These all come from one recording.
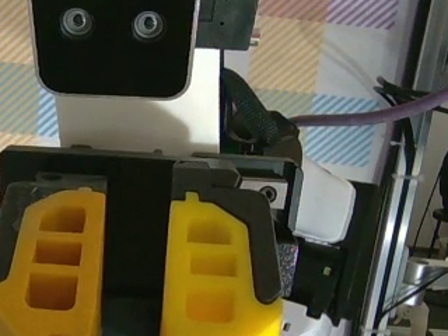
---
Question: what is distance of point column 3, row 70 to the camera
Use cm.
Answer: about 66.9 cm

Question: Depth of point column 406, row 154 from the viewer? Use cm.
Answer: about 75.0 cm

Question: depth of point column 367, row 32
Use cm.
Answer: about 75.5 cm

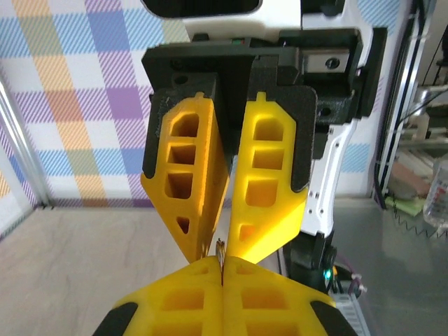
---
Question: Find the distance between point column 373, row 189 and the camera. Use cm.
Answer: about 77.6 cm

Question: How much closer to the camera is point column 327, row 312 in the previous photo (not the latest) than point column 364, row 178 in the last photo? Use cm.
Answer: 28.7 cm

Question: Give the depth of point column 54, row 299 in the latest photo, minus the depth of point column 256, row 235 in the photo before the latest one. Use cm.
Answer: 41.4 cm

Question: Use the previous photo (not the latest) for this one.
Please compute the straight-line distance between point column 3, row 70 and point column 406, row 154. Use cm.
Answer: about 52.2 cm

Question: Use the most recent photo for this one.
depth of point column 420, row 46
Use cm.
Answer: about 58.9 cm

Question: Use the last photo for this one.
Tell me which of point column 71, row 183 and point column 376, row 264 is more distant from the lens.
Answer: point column 71, row 183

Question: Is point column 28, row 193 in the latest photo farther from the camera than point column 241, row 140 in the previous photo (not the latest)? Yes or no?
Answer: yes

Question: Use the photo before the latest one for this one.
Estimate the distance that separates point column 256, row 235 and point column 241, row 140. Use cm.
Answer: about 16.2 cm

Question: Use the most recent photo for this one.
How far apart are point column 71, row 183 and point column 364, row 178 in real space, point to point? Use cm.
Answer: about 89.9 cm

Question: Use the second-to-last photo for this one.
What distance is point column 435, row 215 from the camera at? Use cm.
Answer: about 395.0 cm

